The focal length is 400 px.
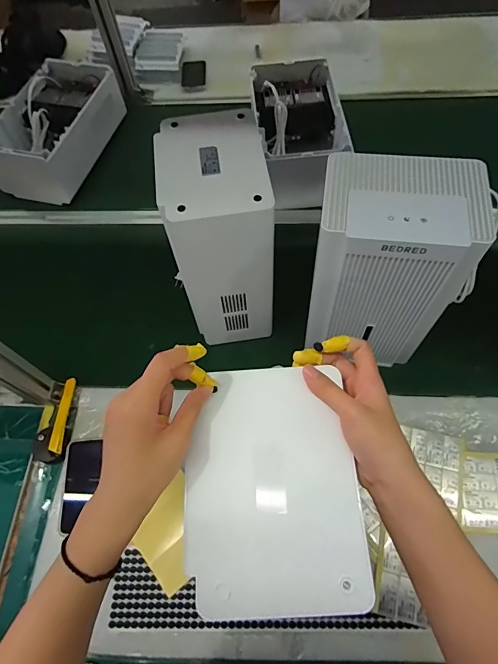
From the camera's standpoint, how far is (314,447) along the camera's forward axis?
1.142 feet

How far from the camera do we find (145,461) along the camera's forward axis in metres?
0.300

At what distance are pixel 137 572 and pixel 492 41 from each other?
1639 mm

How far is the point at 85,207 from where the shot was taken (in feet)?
3.259

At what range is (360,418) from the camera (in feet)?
1.073

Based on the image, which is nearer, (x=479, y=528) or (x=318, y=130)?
(x=479, y=528)

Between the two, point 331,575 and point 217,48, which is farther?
point 217,48

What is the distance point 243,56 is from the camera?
1215 mm

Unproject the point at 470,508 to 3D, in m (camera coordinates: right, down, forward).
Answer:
(0.346, 0.275, 0.628)

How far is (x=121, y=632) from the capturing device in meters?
0.581

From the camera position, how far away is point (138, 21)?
1185 millimetres

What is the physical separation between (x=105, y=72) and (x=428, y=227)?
0.943 metres

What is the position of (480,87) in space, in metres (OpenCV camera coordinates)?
(0.634, -0.670, 1.104)

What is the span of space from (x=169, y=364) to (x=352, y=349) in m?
0.174

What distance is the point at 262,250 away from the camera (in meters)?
0.562

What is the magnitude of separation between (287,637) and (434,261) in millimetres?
555

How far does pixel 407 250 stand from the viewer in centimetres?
46.5

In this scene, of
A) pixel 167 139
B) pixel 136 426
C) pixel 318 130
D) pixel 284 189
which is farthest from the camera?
pixel 318 130

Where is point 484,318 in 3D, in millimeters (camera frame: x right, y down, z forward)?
(465, -28, 797)

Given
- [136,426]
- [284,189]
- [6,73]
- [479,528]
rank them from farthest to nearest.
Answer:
[6,73] > [284,189] > [479,528] > [136,426]

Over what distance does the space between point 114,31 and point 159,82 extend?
0.589 feet

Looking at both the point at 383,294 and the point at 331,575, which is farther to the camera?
the point at 383,294

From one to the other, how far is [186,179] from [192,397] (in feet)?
0.999
